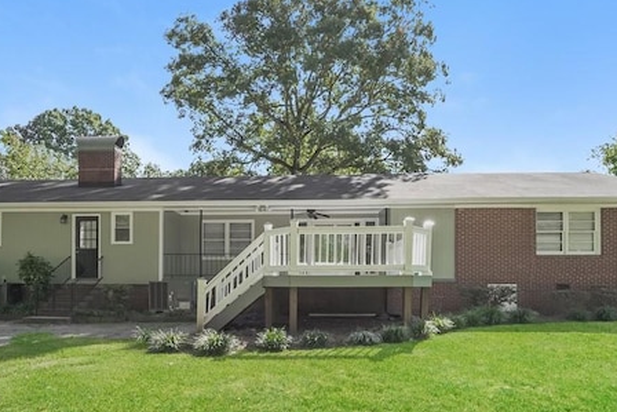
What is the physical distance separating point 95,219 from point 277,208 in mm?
5348

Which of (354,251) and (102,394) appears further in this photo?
(354,251)

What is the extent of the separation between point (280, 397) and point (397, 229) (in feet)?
15.7

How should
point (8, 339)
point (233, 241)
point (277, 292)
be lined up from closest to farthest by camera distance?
point (8, 339) → point (277, 292) → point (233, 241)

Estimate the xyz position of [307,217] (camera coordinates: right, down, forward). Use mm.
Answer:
(-30, 323, 14874)

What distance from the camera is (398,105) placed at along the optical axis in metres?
25.9

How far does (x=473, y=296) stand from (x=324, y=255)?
4.72 metres

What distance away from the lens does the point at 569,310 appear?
12.2m

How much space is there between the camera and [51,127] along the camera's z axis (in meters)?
57.5

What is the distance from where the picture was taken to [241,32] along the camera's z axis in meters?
25.6

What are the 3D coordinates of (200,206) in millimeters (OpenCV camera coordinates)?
(-2995, 1, 13972)

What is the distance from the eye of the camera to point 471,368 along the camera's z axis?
703 cm

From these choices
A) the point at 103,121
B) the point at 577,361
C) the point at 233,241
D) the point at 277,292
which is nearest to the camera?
the point at 577,361

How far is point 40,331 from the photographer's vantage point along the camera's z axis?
428 inches

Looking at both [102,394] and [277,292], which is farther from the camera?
[277,292]

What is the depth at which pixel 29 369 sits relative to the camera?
23.5 ft

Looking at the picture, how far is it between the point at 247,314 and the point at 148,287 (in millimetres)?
3965

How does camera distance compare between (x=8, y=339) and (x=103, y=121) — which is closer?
(x=8, y=339)

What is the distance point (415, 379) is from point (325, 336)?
2.49 m

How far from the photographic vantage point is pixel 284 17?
82.9ft

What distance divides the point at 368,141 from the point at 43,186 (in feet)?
48.5

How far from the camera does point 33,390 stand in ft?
20.2

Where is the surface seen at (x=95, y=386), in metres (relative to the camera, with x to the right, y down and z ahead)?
(-2.67, 2.26, 6.28)
